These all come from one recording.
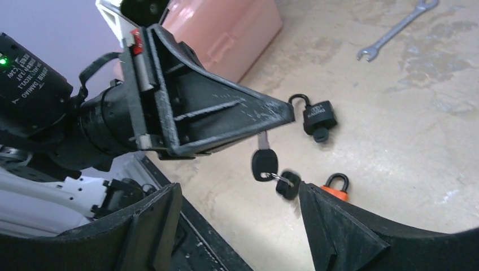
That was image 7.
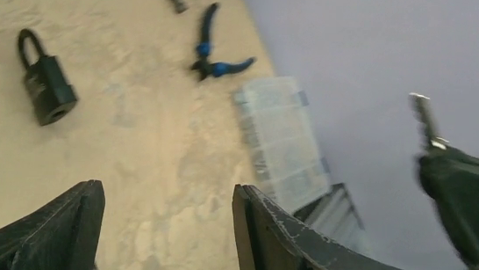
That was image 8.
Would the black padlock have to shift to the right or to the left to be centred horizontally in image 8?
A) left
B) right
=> B) right
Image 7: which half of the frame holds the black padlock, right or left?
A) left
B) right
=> B) right
